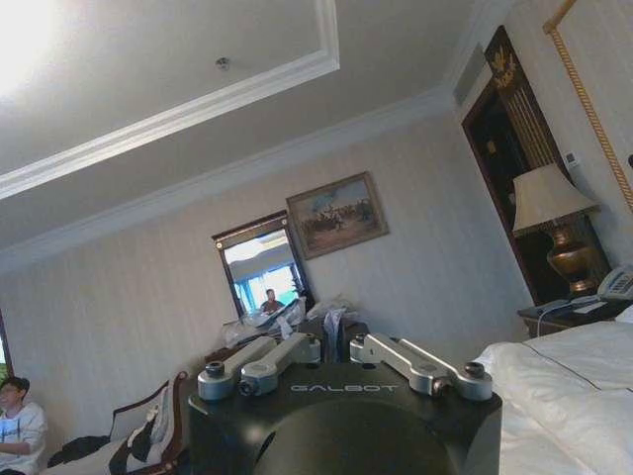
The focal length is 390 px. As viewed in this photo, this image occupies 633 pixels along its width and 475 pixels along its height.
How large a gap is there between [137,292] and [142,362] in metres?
0.667

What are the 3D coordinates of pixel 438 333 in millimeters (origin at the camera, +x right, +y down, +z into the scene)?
(1112, 818, 3383)

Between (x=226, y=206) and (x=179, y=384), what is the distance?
1.650 metres

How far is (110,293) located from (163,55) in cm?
248.1

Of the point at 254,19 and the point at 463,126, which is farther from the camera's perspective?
the point at 463,126

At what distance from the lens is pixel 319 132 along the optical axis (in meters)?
3.636

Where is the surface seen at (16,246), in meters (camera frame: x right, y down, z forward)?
(-3.015, 0.064, 3.918)

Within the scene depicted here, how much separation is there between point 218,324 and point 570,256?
9.279 ft

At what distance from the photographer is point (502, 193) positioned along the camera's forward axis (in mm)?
3318

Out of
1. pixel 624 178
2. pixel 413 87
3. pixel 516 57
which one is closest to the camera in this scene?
pixel 624 178

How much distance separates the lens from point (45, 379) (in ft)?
12.326

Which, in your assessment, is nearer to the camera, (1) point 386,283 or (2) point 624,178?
(2) point 624,178

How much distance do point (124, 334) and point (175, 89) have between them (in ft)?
7.925

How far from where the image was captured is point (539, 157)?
2.463m

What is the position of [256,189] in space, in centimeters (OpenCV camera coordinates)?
(-52.5, -48.8, 370.4)

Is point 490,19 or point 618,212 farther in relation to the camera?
point 490,19

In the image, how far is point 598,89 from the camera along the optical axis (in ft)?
5.964

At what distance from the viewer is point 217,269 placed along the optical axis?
3.667 m

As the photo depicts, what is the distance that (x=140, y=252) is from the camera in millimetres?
3768

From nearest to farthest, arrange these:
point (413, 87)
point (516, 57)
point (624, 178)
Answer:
1. point (624, 178)
2. point (516, 57)
3. point (413, 87)

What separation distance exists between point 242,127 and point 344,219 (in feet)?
3.997

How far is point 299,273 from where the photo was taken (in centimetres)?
353.1

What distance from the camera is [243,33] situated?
2251 mm
